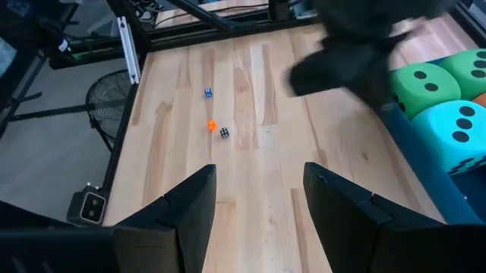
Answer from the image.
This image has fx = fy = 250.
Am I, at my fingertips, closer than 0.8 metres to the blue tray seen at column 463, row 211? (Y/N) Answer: Y
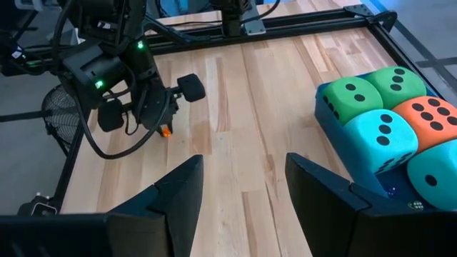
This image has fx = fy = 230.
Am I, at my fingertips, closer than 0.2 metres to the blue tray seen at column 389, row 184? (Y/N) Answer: N
